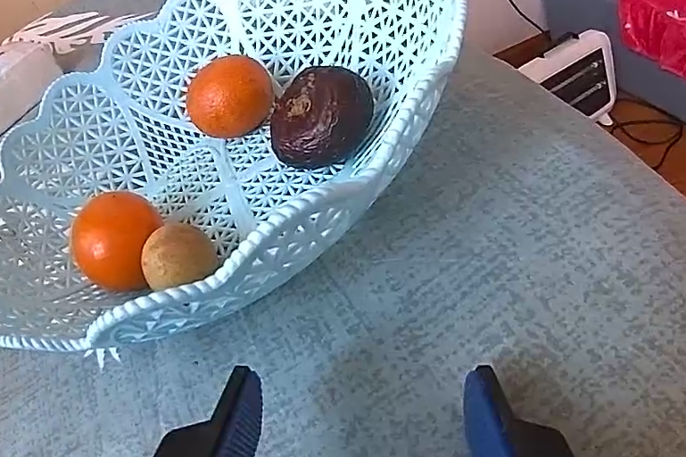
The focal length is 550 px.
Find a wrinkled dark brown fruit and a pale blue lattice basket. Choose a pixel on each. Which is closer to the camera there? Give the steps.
Wrinkled dark brown fruit: at (321, 116), depth ≈ 18.7 cm
Pale blue lattice basket: at (386, 15), depth ≈ 21.0 cm
Depths: 18.7 < 21.0
Closer to the camera: wrinkled dark brown fruit
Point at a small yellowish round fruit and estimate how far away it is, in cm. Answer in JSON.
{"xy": [177, 253], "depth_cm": 16.9}
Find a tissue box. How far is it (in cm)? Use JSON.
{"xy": [4, 95], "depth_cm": 36.2}
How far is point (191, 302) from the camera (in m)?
0.112
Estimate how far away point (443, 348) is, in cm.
13.7
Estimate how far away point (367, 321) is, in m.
0.152
